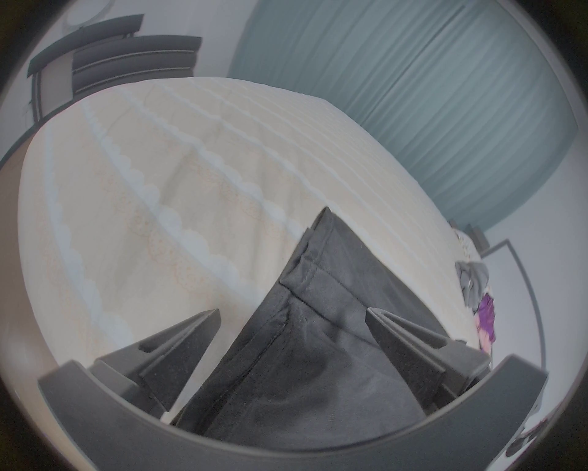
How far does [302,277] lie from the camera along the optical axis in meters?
0.13

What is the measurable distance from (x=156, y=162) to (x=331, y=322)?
8.43 inches

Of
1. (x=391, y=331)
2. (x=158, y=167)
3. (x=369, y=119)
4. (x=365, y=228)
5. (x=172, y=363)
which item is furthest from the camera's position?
(x=369, y=119)

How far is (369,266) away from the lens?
17.7 centimetres

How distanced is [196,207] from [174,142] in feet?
0.31

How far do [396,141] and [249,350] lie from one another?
1.65 m

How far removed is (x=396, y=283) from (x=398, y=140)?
1497 millimetres

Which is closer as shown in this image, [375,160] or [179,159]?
[179,159]

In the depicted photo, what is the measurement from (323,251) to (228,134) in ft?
0.63

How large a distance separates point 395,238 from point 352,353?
0.22 m

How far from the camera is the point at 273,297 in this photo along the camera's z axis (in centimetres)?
11.1

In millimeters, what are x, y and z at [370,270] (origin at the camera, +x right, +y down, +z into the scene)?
(91, 42, 175)

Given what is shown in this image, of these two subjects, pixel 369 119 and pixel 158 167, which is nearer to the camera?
pixel 158 167

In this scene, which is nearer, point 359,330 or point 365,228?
point 359,330

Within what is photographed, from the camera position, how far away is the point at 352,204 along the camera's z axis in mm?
236

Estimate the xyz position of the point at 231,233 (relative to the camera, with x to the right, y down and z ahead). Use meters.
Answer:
(-0.049, -0.002, 0.121)

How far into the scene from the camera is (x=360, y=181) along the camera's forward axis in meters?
0.30

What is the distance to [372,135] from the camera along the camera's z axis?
1188 mm

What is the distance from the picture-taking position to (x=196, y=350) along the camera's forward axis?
6.1cm

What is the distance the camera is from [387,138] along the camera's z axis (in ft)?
3.73

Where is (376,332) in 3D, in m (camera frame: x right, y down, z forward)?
(0.048, 0.056, 0.077)

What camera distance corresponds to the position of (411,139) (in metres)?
1.03

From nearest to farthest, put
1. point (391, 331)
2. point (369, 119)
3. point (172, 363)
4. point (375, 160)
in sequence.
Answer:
point (172, 363), point (391, 331), point (375, 160), point (369, 119)
